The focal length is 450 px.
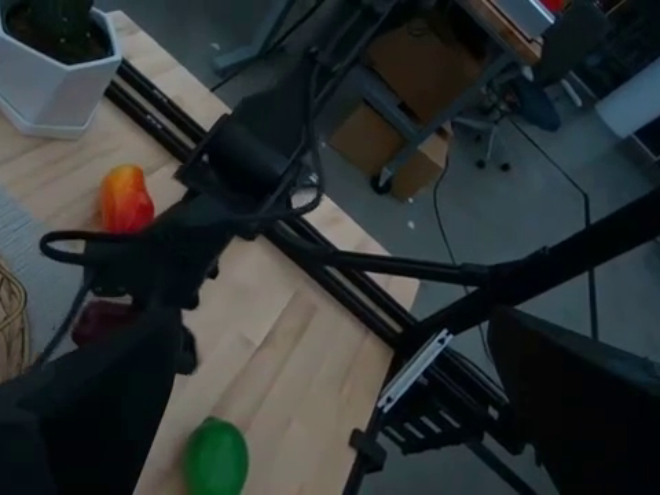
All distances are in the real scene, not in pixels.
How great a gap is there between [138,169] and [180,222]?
317 millimetres

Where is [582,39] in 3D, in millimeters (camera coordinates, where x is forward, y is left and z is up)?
(3316, -1807, 1498)

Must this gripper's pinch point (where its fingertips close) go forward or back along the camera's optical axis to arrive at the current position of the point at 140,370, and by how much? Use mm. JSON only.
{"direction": "back", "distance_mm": 28}

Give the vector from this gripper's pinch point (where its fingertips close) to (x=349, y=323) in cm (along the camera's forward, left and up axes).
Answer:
(62.6, -2.9, -10.5)

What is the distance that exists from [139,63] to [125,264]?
0.533 meters

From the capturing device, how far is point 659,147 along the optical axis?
214.19 inches

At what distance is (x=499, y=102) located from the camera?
3.704m

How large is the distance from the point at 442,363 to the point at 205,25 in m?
2.416

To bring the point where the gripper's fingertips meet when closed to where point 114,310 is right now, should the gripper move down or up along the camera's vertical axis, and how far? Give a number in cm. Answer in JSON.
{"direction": "down", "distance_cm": 4.6}

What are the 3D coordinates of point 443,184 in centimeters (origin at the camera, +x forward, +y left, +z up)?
(310.4, -76.7, 42.7)

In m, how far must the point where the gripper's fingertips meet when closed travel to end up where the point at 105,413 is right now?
0.057

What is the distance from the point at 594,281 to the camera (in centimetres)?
378.7

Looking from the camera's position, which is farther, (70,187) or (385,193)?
(385,193)

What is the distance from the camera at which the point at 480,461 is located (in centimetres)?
206.7

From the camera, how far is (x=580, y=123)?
5391 millimetres

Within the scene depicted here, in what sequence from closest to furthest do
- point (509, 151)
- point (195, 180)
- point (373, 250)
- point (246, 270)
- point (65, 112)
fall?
point (195, 180), point (65, 112), point (246, 270), point (373, 250), point (509, 151)

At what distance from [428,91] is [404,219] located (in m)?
0.707

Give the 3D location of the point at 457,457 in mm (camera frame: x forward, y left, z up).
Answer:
(2002, -561, -932)

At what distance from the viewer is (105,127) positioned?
64.1 cm

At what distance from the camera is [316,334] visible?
2.239 ft

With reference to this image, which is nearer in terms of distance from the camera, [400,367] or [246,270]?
[246,270]

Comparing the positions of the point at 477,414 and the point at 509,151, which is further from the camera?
the point at 509,151

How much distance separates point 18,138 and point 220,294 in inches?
13.13

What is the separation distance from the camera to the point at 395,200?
2670 millimetres

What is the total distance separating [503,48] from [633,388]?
2346 mm

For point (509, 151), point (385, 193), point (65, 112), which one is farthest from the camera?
point (509, 151)

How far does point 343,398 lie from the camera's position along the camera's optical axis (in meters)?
0.653
